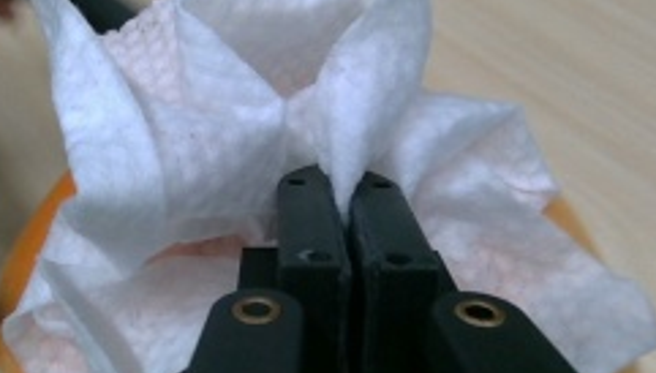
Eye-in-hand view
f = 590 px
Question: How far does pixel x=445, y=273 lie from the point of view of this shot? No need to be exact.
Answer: 3 in

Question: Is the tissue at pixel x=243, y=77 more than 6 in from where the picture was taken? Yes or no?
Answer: no

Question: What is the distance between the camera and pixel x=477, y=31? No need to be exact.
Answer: 11 in

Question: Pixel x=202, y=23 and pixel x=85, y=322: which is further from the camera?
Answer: pixel x=202, y=23

